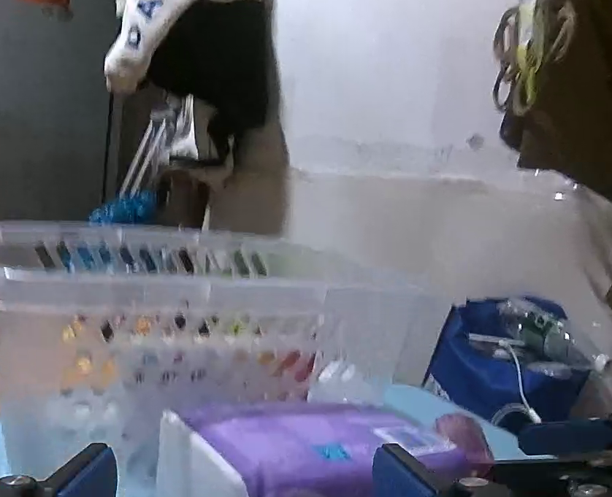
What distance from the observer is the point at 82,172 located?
2.546m

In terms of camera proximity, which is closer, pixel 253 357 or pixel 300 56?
pixel 253 357

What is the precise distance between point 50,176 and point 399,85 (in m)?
1.954

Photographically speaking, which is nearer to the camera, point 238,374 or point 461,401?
point 238,374

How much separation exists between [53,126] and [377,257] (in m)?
1.956

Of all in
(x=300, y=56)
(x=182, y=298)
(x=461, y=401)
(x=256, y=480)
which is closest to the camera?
(x=256, y=480)

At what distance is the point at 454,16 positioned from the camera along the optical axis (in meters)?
0.989

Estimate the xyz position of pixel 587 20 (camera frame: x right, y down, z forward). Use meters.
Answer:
(0.342, -0.284, 0.553)

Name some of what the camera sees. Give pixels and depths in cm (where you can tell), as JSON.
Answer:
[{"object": "blue bag", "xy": [506, 367], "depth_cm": 73.9}, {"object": "white wall", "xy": [414, 31], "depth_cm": 107.4}, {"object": "clear slotted plastic basket", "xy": [171, 316]}]

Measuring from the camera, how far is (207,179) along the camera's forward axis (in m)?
1.562

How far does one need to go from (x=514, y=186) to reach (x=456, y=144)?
15.2cm

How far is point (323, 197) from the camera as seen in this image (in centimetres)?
128.9

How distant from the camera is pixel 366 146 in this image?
117.9 centimetres

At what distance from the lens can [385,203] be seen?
44.61 inches

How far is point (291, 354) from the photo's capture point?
291 mm

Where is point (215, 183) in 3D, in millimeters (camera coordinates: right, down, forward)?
(-260, -193, 1577)

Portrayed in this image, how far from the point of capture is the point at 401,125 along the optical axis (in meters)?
1.104

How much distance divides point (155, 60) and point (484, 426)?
3.672 ft
